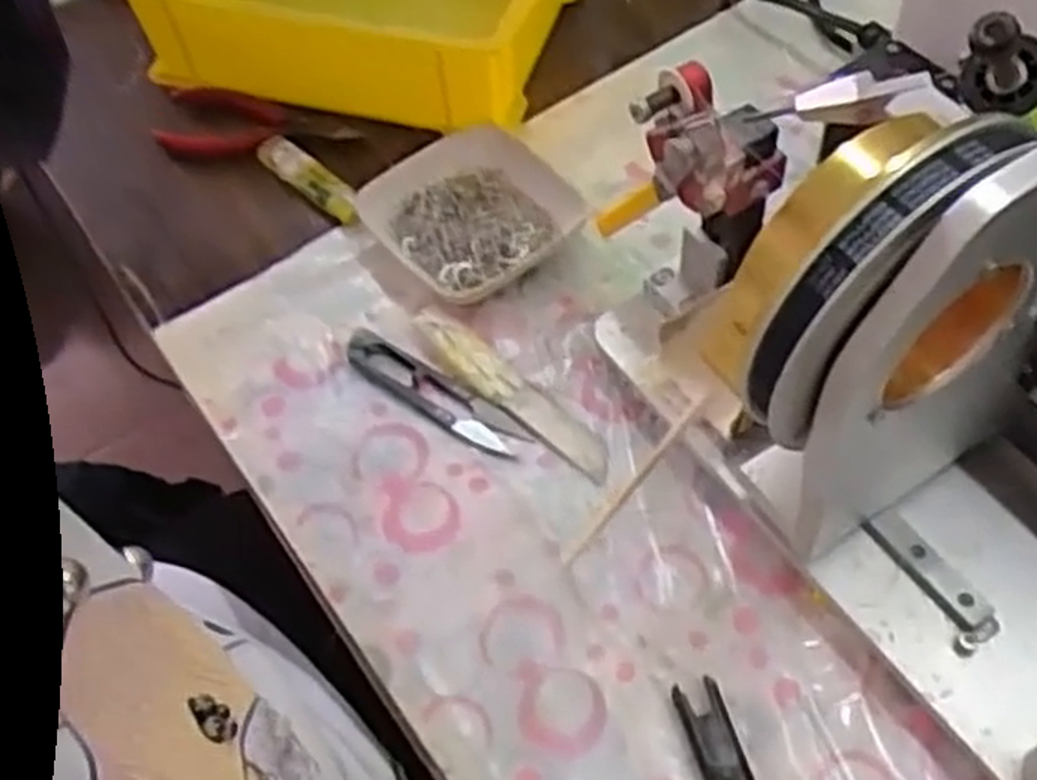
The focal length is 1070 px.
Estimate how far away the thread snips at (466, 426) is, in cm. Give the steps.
Edges: (354, 330), (529, 443)
Physical size parallel to the image plane ~ 10.1 cm
Apparent size = sqrt((529 - 354)**2 + (443 - 330)**2) = 208 px
Depth = focal length * physical size / apparent size = 1070 * 10.1 / 208 = 52.0 cm
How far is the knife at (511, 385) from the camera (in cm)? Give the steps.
Edges: (415, 316), (607, 474)
Physical size parallel to the image plane ~ 11.9 cm
Apparent size = sqrt((607 - 415)**2 + (474 - 316)**2) = 249 px
Depth = focal length * physical size / apparent size = 1070 * 11.9 / 249 = 51.1 cm
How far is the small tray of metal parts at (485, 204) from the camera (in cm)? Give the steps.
Edges: (404, 266), (532, 150)
Physical size parallel to the image plane ~ 9.2 cm
Apparent size = sqrt((532 - 404)**2 + (266 - 150)**2) = 173 px
Depth = focal length * physical size / apparent size = 1070 * 9.2 / 173 = 56.9 cm
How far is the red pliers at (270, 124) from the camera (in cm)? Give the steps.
Edges: (151, 132), (361, 132)
Physical size parallel to the image plane ~ 12.1 cm
Apparent size = 361 - 151 = 210 px
Depth = focal length * physical size / apparent size = 1070 * 12.1 / 210 = 61.7 cm
